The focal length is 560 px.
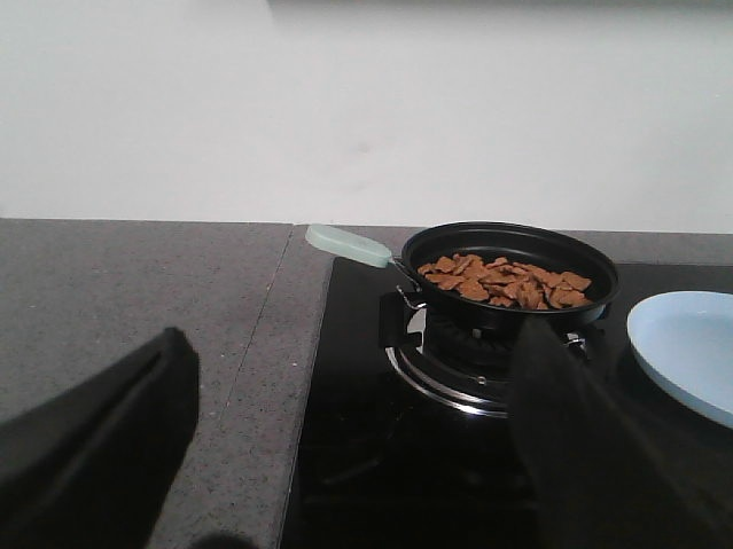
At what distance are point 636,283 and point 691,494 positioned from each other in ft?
1.936

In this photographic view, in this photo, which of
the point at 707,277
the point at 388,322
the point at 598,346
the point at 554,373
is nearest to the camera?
the point at 554,373

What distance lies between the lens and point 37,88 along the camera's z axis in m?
0.654

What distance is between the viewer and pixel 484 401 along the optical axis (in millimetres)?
411

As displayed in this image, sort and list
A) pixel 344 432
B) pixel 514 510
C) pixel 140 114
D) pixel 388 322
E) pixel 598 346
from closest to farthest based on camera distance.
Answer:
1. pixel 514 510
2. pixel 344 432
3. pixel 388 322
4. pixel 598 346
5. pixel 140 114

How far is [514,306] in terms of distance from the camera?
418 millimetres

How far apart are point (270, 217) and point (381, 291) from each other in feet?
0.752

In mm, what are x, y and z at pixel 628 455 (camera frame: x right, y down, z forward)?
(36, 25, 79)

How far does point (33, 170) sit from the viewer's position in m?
0.702

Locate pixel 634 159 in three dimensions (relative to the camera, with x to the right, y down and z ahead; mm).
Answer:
(328, -140, 686)

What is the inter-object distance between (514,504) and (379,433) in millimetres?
98

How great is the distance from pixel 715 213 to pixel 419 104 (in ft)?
1.335

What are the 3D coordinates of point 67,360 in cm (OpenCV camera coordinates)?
(-24.6, 7.0, 47.1)

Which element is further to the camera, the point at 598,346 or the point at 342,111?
the point at 342,111

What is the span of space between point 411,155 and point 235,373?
35.9 cm

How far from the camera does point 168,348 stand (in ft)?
0.321

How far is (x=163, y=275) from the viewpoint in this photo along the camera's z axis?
1.978 ft

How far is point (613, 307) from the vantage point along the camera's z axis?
1.830 ft

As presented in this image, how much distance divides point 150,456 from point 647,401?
1.412 feet

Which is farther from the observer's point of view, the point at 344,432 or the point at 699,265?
the point at 699,265

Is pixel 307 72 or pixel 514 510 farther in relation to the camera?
pixel 307 72

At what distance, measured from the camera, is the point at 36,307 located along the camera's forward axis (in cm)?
54.2

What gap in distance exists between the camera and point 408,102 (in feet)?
2.147
